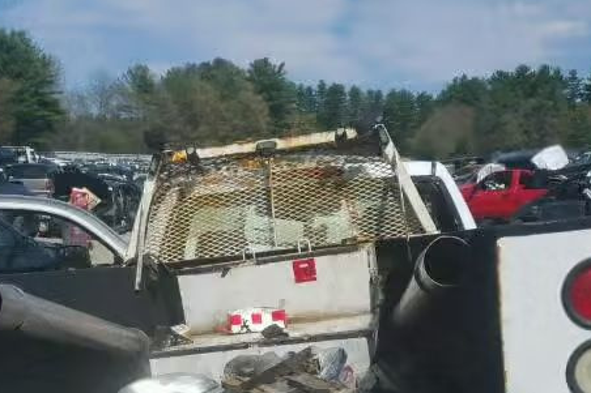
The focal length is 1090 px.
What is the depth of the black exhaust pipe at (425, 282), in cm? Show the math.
Edge pixels: (450, 235), (407, 328)
Real size ~ 28.8 cm
Apparent size = sqrt((450 - 407)**2 + (328 - 235)**2) = 102 px
Depth = focal length * real size / apparent size = 1090 * 28.8 / 102 = 307.8 cm
